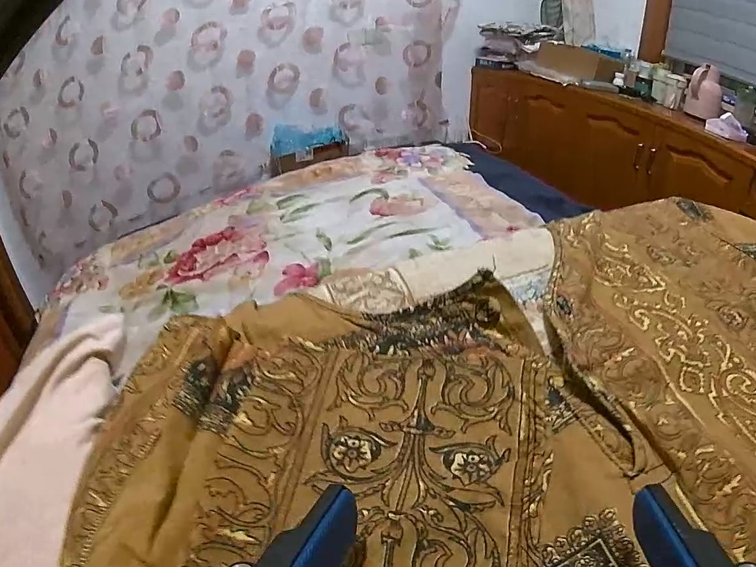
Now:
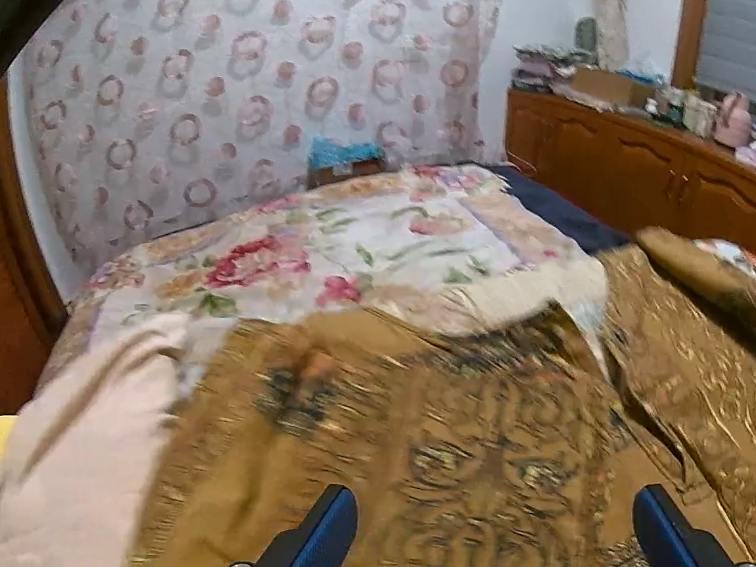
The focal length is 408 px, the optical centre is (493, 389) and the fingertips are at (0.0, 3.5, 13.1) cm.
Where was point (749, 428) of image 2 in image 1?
[714, 402]
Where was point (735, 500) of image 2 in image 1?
[698, 484]
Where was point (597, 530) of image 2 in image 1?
[532, 523]
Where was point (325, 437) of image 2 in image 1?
[236, 430]
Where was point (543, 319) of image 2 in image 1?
[473, 289]
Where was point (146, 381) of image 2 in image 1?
[80, 386]
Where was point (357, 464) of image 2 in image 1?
[271, 459]
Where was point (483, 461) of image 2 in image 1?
[403, 449]
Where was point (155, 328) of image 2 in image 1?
[90, 331]
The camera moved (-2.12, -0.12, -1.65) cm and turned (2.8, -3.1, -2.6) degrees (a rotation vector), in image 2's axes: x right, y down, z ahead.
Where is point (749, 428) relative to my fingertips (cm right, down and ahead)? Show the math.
Match in image 1: (714, 402)
Lens distortion: too large to triangulate
Estimated depth ≈ 17.9 cm
Right of the camera ≈ 13.2 cm
Down from the camera ≈ 2.0 cm
Offset = (right, down, depth) - fingertips = (13.2, 2.0, 17.9) - (0.0, 3.5, 13.1) = (13.2, -1.5, 4.8) cm
Between the fingers? no
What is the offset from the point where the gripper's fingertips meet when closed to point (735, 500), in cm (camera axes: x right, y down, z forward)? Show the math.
Match in image 1: (698, 484)
Lens distortion: too large to triangulate
Estimated depth ≈ 15.1 cm
Right of the camera ≈ 10.7 cm
Down from the camera ≈ 4.9 cm
Offset = (right, down, depth) - fingertips = (10.7, 4.9, 15.1) - (0.0, 3.5, 13.1) = (10.7, 1.4, 2.0) cm
Between the fingers? no
